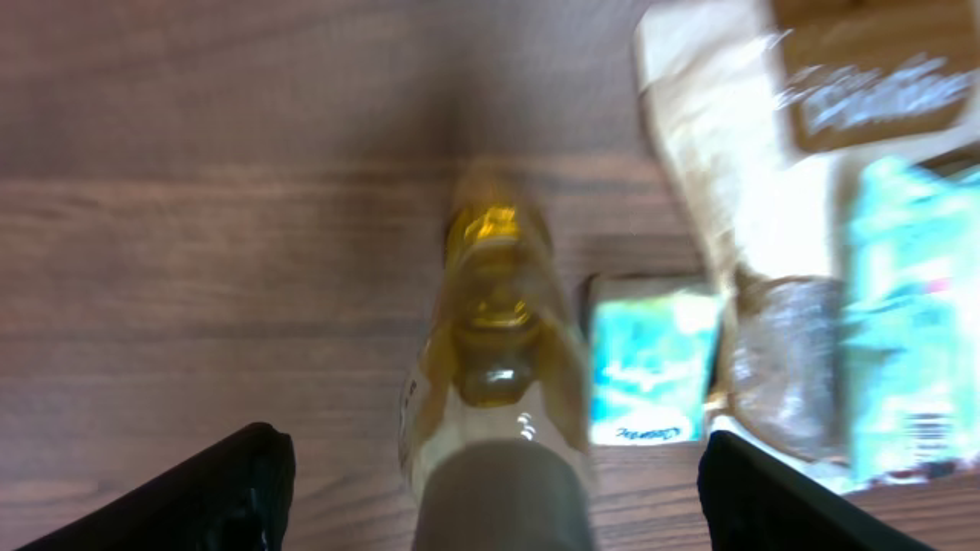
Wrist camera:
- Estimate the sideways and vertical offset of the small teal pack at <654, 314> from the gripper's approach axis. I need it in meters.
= 0.066 right, 0.029 down
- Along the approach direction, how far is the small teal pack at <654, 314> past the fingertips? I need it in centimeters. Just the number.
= 10.1
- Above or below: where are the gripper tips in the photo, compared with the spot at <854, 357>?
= below
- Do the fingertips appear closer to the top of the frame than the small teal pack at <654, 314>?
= no
